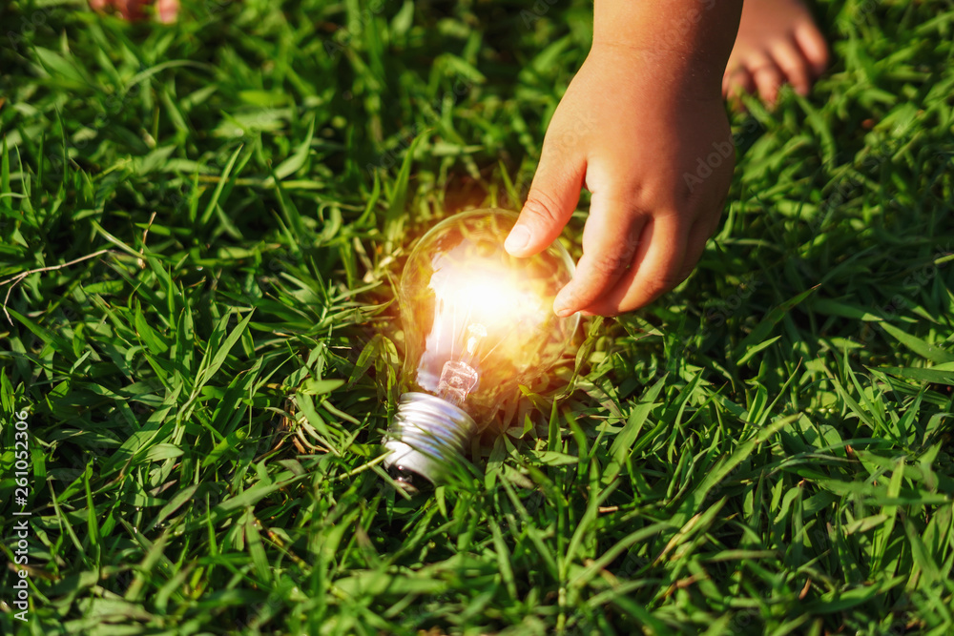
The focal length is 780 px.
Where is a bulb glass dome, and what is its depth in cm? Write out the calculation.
Pixel: (471, 333)
Edges: (418, 472), (515, 215)
Size in pixels = √((515 − 418)² + (472 − 215)²) = 275 px
True size ≈ 9.3 cm
Depth = focal length × true size / size in pixels = 780 × 9.3 / 275 = 26.4 cm
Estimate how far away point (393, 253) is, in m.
0.299
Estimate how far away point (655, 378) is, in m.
0.280
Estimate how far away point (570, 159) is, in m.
0.249
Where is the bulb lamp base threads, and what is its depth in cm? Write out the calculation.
Pixel: (426, 438)
Edges: (396, 478), (452, 404)
Size in pixels = √((452 − 396)² + (478 − 404)²) = 93 px
True size ≈ 2.9 cm
Depth = focal length × true size / size in pixels = 780 × 2.9 / 93 = 24.3 cm
